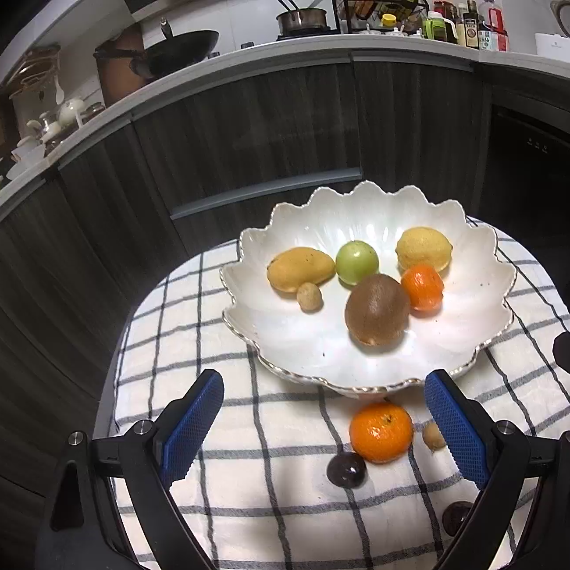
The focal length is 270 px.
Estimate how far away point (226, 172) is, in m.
0.657
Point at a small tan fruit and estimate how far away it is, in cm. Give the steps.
Location: (310, 296)
Edge pixels: (304, 283), (314, 312)
Apparent size = sqrt((314 - 304)^2 + (312 - 283)^2) = 31 px
Real size ≈ 3.3 cm
Depth = focal length * real size / apparent size = 270 * 3.3 / 31 = 28.7 cm
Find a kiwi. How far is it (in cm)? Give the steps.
Location: (376, 309)
Edge pixels: (346, 303), (408, 323)
Apparent size = sqrt((408 - 346)^2 + (323 - 303)^2) = 65 px
Real size ≈ 5.8 cm
Depth = focal length * real size / apparent size = 270 * 5.8 / 65 = 24.1 cm
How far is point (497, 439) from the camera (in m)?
0.061
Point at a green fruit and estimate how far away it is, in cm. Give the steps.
Location: (357, 262)
Edge pixels: (336, 273), (375, 250)
Apparent size = sqrt((375 - 336)^2 + (273 - 250)^2) = 45 px
Real size ≈ 4.8 cm
Depth = focal length * real size / apparent size = 270 * 4.8 / 45 = 28.8 cm
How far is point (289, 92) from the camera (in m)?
0.523
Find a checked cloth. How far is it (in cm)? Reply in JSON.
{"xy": [248, 443], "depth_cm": 20.1}
